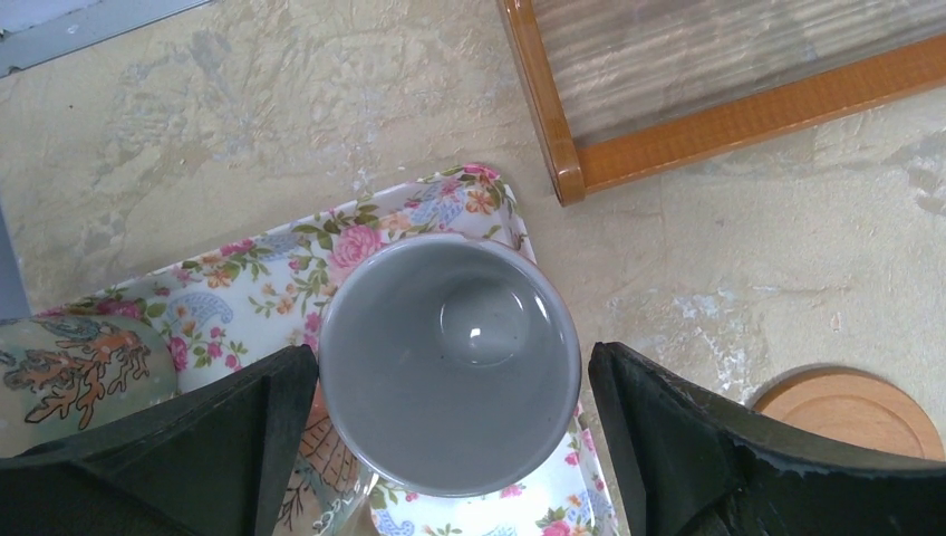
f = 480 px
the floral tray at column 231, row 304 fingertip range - 173 millimeters
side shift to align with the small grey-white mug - left by 4 millimeters
